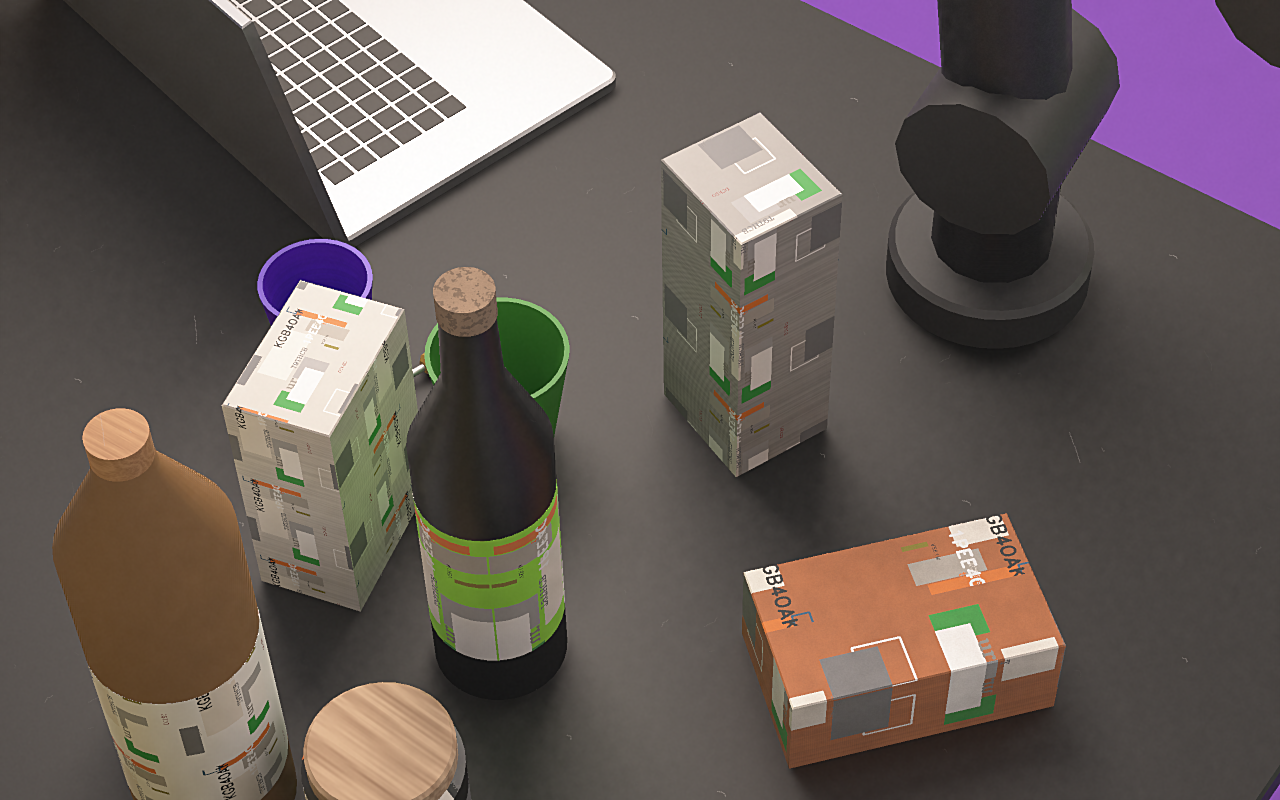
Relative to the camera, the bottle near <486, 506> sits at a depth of 4.1 ft.
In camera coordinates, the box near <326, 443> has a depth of 4.3 ft.
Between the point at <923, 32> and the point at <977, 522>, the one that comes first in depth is the point at <977, 522>.
